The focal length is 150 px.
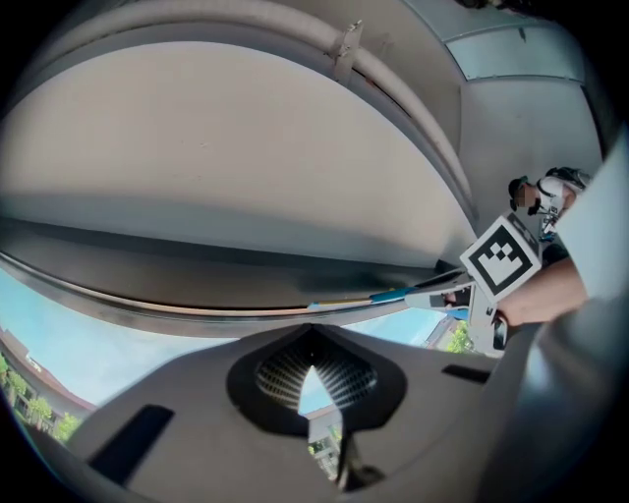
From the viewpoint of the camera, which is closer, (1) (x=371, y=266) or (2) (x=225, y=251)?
(2) (x=225, y=251)

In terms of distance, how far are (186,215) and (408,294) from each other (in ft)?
1.098

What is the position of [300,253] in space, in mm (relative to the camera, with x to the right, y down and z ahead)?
(-18, 1, 240)

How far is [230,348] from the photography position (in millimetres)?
67

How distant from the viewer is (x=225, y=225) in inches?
6.96

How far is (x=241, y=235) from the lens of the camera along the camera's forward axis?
191mm

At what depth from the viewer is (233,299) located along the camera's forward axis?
178 mm

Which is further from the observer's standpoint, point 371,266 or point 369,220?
point 371,266

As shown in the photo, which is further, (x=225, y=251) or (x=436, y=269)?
(x=436, y=269)

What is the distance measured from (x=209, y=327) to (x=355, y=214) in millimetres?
285

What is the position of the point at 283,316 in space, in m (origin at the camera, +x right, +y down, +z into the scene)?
(-0.042, 0.096, 0.212)

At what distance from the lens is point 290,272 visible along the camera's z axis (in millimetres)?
226

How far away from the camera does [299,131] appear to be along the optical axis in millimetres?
162

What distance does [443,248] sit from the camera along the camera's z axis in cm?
49.3

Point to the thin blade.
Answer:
(364,301)

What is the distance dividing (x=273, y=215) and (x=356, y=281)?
19.7 centimetres

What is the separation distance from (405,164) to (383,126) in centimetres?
9.3

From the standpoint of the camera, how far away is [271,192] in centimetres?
18.3
